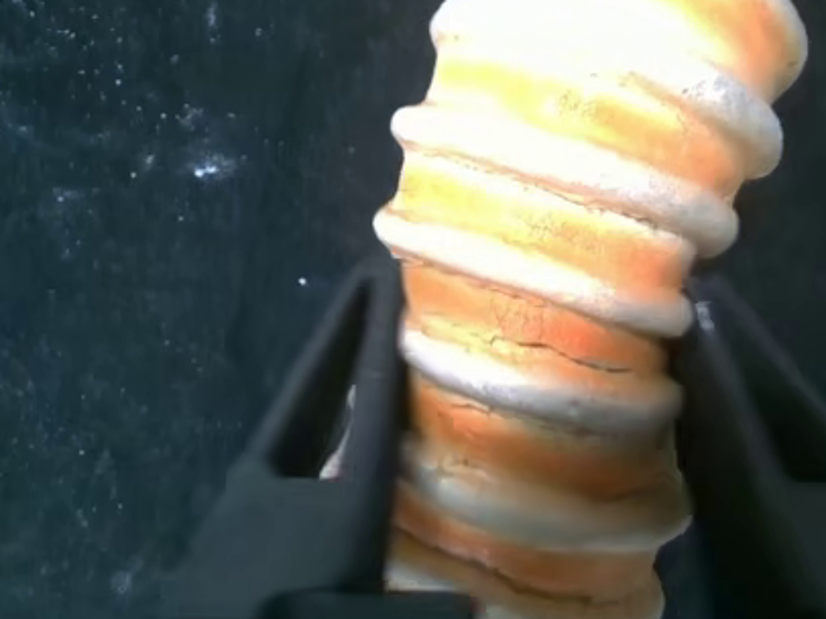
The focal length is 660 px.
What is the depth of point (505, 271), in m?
0.10
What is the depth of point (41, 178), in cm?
12.4
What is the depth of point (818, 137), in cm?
12.3
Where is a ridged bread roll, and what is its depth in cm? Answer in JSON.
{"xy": [578, 235], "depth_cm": 10.1}
